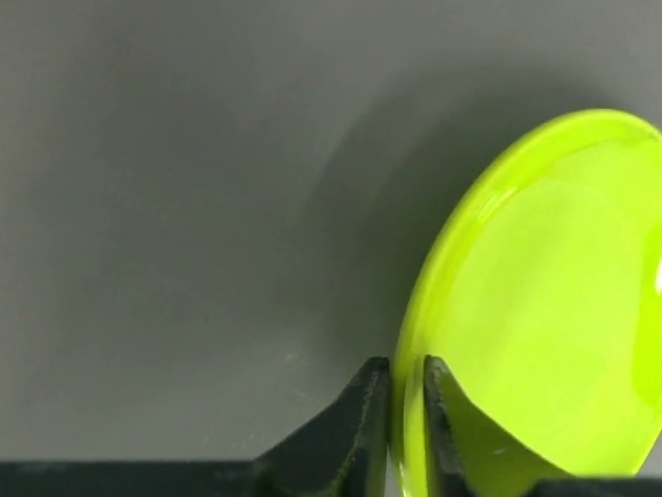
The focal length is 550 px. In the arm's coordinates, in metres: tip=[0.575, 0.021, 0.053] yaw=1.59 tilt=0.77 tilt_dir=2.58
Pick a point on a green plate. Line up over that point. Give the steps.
Green plate: pixel (555, 298)
Spot straight below the gripper: (404, 369)
Gap right in the picture ≈ 0.066 m
Gap up in the picture ≈ 0.008 m
Picture right, in the arm's axes = (cos(yaw), sin(yaw)) = (cos(1.59), sin(1.59)) = (-0.019, 1.000)
Picture up, in the arm's axes = (-sin(yaw), cos(yaw)) = (-1.000, -0.019)
Move = gap right × picture right + gap up × picture up = 0.066 × (-0.019, 1.000) + 0.008 × (-1.000, -0.019) = (-0.009, 0.066) m
Target = tip + move = (0.575, 0.021) + (-0.009, 0.066) = (0.566, 0.087) m
Distance to move = √((-0.009)² + 0.066²) = 0.067 m
Already lined up (within 0.02 m)? 0.067 ≥ 0.02, so no
